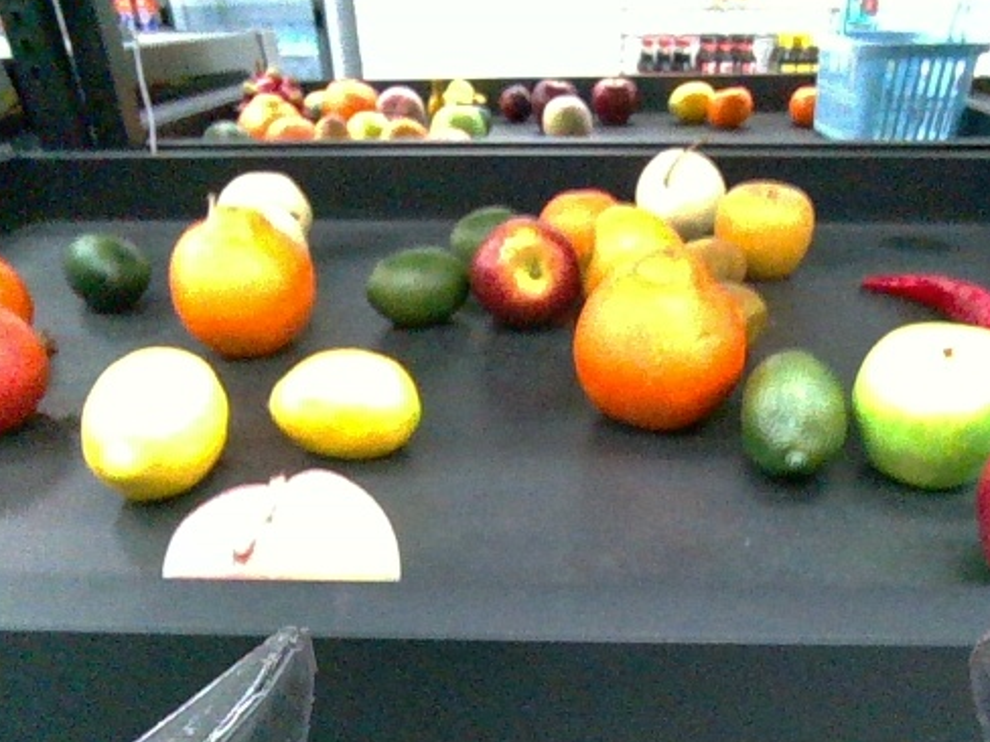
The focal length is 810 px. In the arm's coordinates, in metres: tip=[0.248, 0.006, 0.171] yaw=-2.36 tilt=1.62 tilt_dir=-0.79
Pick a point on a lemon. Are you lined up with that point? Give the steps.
Lemon: at (341, 402)
Spot straight below the gripper: below the image
Error right in the image ≈ -0.131 m
Error up in the image ≈ 0.318 m
Image right, in the arm's axes = (cos(yaw), sin(yaw)) = (cos(-2.36), sin(-2.36)) = (-0.710, -0.704)
Image up, in the arm's axes = (-sin(yaw), cos(yaw)) = (0.704, -0.710)
Move = error right × image right + error up × image up = -0.131 × (-0.710, -0.704) + 0.318 × (0.704, -0.710) = (0.317, -0.134) m
Goal = tip + move = (0.248, 0.006) + (0.317, -0.134) = (0.565, -0.128) m
Length of the move = √(0.317² + (-0.134)²) = 0.344 m
Lined up (within 0.02 m)? 0.344 ≥ 0.02, so no
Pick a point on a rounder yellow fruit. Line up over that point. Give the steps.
Rounder yellow fruit: at (155, 418)
Spot straight below the gripper: below the image
Error right in the image ≈ -0.211 m
Error up in the image ≈ 0.281 m
Image right, in the arm's axes = (cos(yaw), sin(yaw)) = (cos(-2.36), sin(-2.36)) = (-0.710, -0.704)
Image up, in the arm's axes = (-sin(yaw), cos(yaw)) = (0.704, -0.710)
Move = error right × image right + error up × image up = -0.211 × (-0.710, -0.704) + 0.281 × (0.704, -0.710) = (0.348, -0.051) m
Goal = tip + move = (0.248, 0.006) + (0.348, -0.051) = (0.596, -0.045) m
Length of the move = √(0.348² + (-0.051)²) = 0.352 m
Already lined up (within 0.02 m)? 0.352 ≥ 0.02, so no
